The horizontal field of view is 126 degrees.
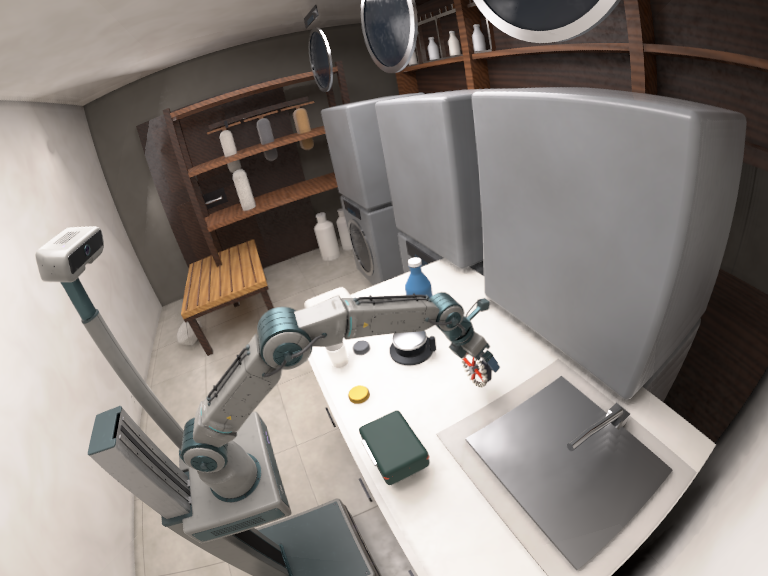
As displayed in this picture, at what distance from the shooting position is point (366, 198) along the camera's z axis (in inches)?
104.54

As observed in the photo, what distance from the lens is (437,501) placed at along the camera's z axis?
79.3 centimetres

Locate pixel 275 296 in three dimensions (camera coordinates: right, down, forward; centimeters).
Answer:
(-114.4, 9.0, 356.3)

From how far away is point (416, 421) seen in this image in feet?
3.39

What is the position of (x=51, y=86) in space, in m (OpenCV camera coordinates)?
(-2.539, -1.539, 1.462)

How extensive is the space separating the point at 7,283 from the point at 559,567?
2678 mm

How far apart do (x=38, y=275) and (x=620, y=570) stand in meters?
3.49

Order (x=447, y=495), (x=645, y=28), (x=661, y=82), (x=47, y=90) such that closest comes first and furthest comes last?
(x=447, y=495)
(x=645, y=28)
(x=661, y=82)
(x=47, y=90)

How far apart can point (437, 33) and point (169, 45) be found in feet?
7.81

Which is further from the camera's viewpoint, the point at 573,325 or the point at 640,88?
the point at 640,88

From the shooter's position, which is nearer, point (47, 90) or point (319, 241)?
point (47, 90)

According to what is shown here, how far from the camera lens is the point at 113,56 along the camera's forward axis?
1.67 m

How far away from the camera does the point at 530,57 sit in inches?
73.59

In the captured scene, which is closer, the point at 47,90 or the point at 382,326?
the point at 382,326

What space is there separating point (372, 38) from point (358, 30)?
261.6 cm

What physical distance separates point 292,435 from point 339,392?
1.11 meters

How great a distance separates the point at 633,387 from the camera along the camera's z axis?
833 mm

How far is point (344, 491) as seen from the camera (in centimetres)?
166.4

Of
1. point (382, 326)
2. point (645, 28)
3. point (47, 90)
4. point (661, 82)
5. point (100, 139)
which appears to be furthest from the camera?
point (100, 139)

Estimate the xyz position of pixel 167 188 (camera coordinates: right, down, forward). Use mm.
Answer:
(-2419, -1112, 3276)

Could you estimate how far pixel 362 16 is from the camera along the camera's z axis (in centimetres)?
148.0

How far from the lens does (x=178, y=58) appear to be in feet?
8.48

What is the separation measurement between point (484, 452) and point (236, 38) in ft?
12.83
